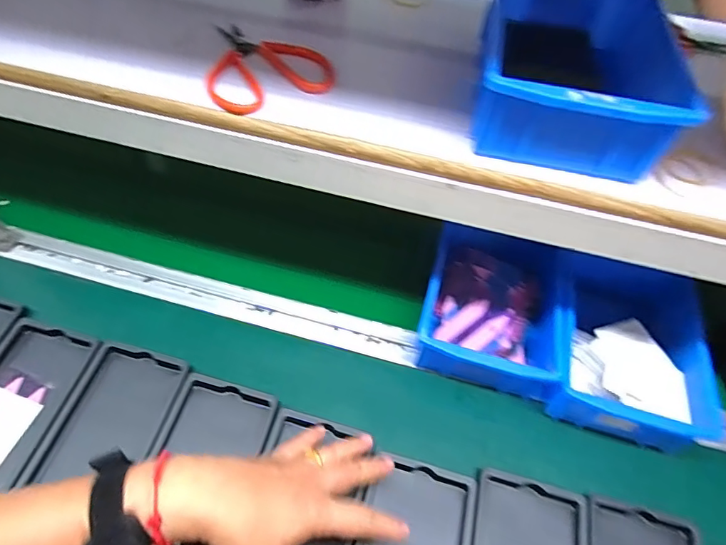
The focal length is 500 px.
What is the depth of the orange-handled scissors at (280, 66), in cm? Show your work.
Edge pixels: (217, 61), (326, 93)
Actual size across the view ~ 9.5 cm
Apparent size = sqrt((326 - 217)**2 + (93 - 61)**2) = 114 px
Depth = focal length * actual size / apparent size = 500 * 9.5 / 114 = 41.7 cm
